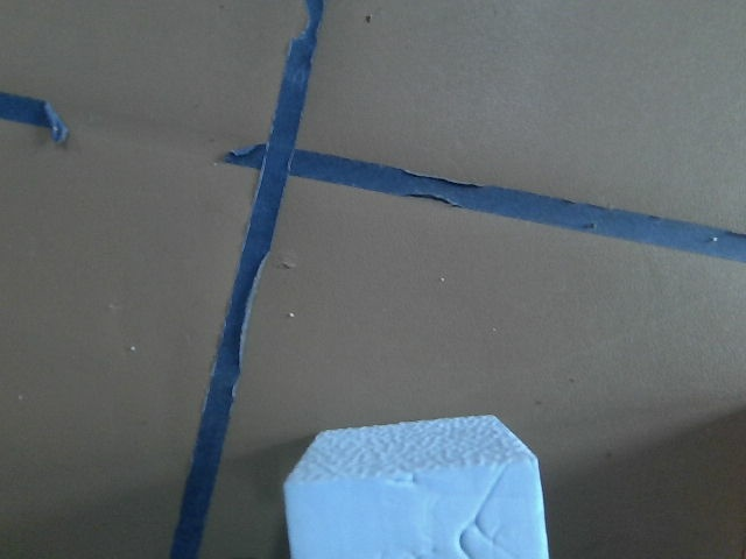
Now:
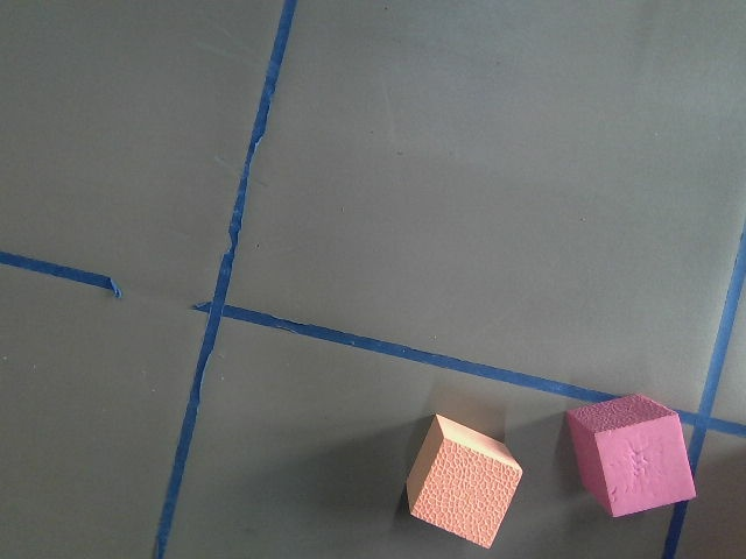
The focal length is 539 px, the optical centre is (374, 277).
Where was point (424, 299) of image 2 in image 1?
out of view
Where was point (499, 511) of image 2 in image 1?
out of view
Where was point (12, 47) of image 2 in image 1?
out of view
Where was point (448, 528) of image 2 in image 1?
out of view
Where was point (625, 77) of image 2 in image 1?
out of view
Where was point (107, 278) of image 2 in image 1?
[39, 104]
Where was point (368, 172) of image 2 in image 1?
out of view
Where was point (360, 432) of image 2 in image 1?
[623, 437]
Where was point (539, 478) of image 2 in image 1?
out of view
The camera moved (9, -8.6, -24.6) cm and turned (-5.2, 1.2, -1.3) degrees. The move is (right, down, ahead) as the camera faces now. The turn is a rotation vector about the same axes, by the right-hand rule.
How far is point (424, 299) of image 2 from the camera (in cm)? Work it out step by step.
In image 1: out of view, so can't triangulate
Depth by eye ~ 43.1 cm
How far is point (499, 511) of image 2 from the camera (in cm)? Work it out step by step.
In image 1: out of view, so can't triangulate
Depth by eye ~ 37.1 cm
